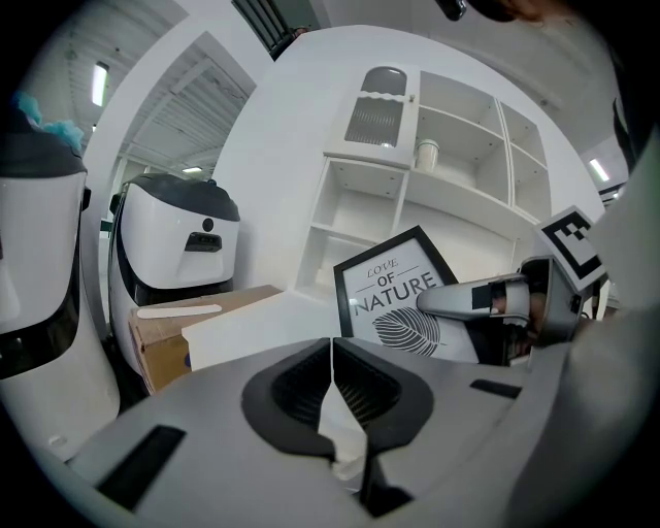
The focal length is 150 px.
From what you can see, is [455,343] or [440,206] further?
[440,206]

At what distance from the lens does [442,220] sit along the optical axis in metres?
0.617

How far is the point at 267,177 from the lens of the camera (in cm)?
86.1

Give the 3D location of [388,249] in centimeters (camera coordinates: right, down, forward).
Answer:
(8.6, -2.1, 22.1)

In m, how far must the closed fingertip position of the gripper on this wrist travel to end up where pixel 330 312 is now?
0.365

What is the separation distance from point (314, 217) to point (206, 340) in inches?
17.49

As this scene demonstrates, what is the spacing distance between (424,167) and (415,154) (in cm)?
8.5

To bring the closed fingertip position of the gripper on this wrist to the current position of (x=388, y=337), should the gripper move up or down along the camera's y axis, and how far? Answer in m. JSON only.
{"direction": "down", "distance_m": 0.029}

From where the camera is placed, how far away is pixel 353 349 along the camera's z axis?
89 mm

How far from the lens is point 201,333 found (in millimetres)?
204

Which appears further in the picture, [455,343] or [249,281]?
[249,281]

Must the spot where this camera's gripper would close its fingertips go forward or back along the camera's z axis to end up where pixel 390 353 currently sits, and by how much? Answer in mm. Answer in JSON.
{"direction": "back", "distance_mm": 27}

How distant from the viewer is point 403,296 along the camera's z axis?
172mm

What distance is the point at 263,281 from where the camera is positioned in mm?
858

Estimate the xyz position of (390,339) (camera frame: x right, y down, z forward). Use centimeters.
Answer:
(6.6, 8.4, 15.5)

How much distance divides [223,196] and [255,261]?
42.2cm

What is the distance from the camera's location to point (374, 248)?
23.6cm

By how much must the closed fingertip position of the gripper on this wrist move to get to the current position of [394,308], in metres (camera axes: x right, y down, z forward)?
(0.067, 0.000, 0.061)

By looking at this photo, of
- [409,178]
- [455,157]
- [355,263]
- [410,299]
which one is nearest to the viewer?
[410,299]

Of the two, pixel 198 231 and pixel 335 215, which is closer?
pixel 198 231

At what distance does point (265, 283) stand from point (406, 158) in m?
0.880

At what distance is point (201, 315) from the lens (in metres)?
0.340

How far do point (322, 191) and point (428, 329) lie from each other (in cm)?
50.2

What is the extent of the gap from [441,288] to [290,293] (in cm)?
46.8

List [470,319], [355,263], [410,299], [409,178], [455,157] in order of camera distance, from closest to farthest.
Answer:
[470,319], [410,299], [355,263], [409,178], [455,157]

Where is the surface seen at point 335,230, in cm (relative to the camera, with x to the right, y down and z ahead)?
(1.7, -10.4, 48.3)

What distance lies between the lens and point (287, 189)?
0.820 metres
